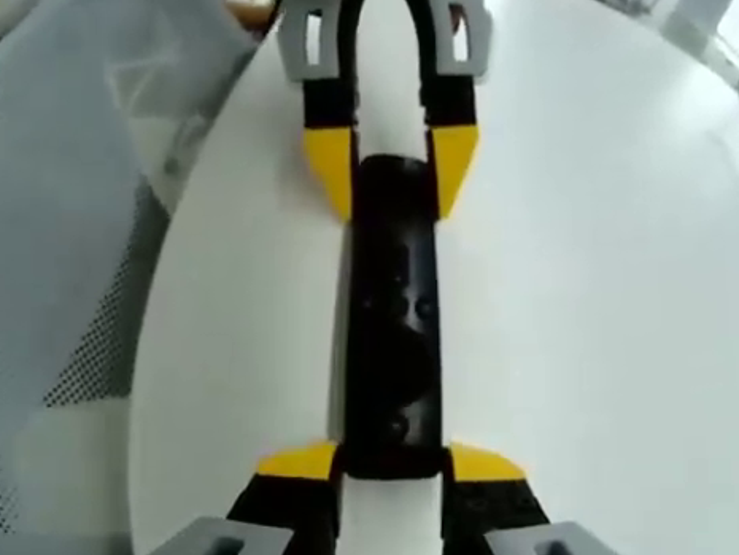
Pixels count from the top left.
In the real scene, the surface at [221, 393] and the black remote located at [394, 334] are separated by 3.1 inches, point to point.
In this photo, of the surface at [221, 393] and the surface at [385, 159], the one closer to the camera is the surface at [221, 393].
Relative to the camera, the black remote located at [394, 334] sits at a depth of 4.6 inches.
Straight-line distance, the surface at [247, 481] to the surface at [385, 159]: 6.2 inches.
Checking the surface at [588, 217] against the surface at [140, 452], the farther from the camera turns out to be the surface at [588, 217].
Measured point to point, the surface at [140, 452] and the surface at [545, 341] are 7.9 inches apart.
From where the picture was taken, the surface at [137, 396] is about 5.0 inches away.
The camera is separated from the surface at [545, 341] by 5.5 inches.
